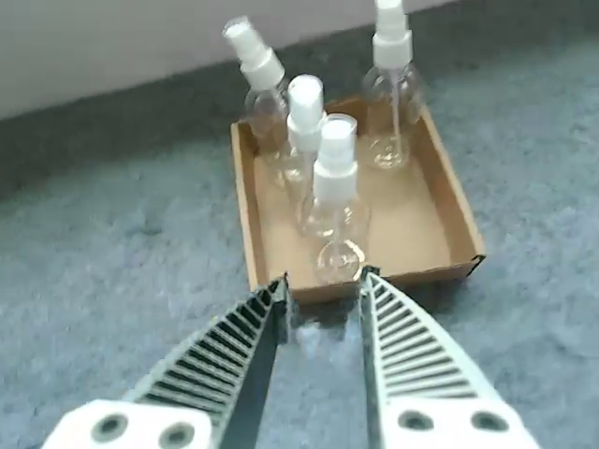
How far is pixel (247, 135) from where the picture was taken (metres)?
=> Estimated at 0.354 m.
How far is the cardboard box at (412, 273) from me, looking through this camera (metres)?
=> About 0.274 m.
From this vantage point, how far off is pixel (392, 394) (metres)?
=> Maybe 0.085 m.
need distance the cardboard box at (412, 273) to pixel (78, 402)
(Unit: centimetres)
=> roughly 24.6 cm
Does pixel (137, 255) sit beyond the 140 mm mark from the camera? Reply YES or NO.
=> YES
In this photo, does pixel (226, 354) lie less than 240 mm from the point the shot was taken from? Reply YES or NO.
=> YES
